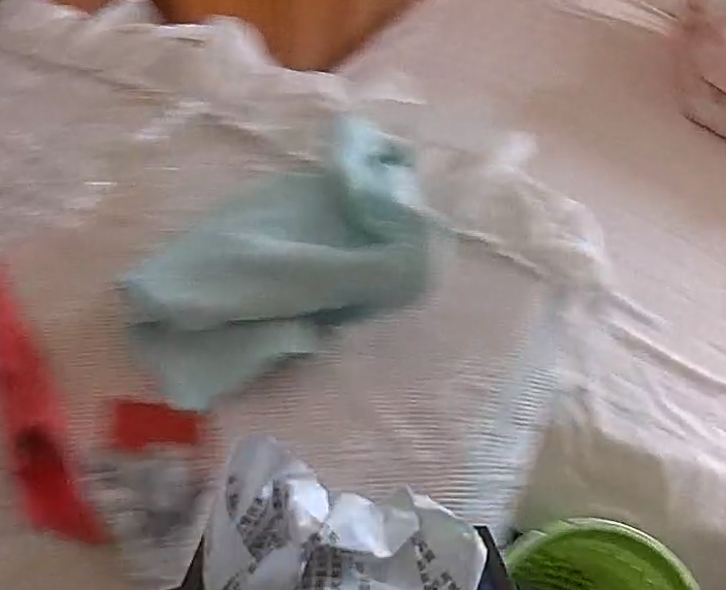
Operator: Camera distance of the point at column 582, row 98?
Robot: Around 109.7 cm.
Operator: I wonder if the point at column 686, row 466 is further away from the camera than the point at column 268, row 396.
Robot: Yes.
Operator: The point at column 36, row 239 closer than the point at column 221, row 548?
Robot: No.
